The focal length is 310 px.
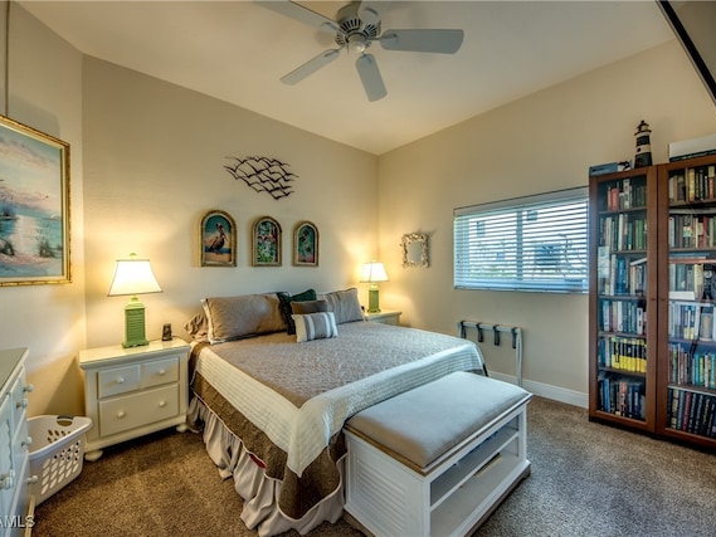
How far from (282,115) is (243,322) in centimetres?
217

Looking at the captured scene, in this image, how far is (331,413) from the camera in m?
1.42

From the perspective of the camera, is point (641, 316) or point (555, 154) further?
point (555, 154)

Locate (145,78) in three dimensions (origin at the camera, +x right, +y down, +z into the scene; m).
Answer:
(-1.77, -1.58, 2.56)

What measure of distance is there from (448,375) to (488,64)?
2.39 m

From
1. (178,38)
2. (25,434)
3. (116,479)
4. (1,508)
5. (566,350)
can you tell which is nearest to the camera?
(1,508)

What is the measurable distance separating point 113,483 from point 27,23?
9.27 feet

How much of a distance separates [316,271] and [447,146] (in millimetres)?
2092

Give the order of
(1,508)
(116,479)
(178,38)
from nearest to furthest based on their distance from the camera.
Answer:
1. (1,508)
2. (116,479)
3. (178,38)

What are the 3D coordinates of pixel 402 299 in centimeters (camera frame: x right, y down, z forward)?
(58, 41, 415)

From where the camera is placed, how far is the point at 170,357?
7.40 ft

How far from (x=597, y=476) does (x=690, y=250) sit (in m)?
1.61

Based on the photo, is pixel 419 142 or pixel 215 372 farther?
pixel 419 142

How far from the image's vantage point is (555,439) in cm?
225

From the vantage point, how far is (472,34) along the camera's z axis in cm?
217

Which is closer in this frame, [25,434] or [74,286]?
[25,434]

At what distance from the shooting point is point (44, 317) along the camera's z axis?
6.44 feet

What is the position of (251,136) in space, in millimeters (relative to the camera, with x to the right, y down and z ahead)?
(-1097, -1351, 3176)

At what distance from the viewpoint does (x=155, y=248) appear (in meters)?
2.62

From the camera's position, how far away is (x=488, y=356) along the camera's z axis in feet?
10.9

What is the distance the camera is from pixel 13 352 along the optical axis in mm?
1485

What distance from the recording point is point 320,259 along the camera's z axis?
3.77 meters

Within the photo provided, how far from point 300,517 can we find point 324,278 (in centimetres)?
266
